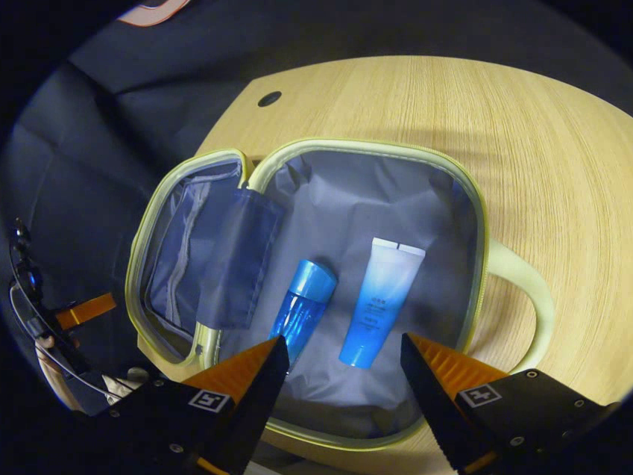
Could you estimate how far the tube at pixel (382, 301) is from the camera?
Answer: around 19.8 cm
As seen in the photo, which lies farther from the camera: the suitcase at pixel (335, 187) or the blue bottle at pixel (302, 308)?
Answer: the suitcase
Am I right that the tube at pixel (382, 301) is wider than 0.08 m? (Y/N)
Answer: N
